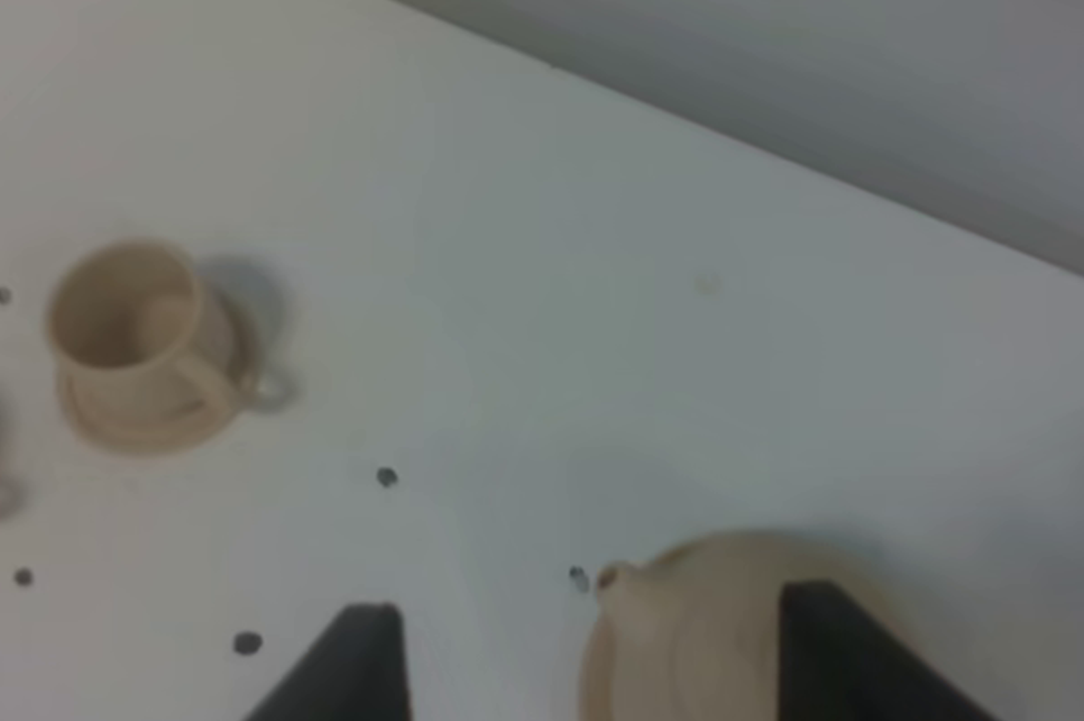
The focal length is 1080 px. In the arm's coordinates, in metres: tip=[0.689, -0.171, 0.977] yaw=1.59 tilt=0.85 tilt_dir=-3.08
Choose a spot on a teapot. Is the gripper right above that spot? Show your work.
Teapot: at (711, 696)
Where the gripper would land: below the image
Gap right in the image ≈ 0.032 m
Gap up in the image ≈ 0.023 m
Image right, in the arm's axes = (cos(yaw), sin(yaw)) = (cos(1.59), sin(1.59)) = (-0.019, 1.000)
Image up, in the arm's axes = (-sin(yaw), cos(yaw)) = (-1.000, -0.019)
Move = gap right × image right + gap up × image up = 0.032 × (-0.019, 1.000) + 0.023 × (-1.000, -0.019) = (-0.024, 0.032) m
Goal = tip + move = (0.689, -0.171) + (-0.024, 0.032) = (0.665, -0.139) m
Length of the move = √((-0.024)² + 0.032²) = 0.040 m
Lined up (within 0.02 m)? 0.040 ≥ 0.02, so no
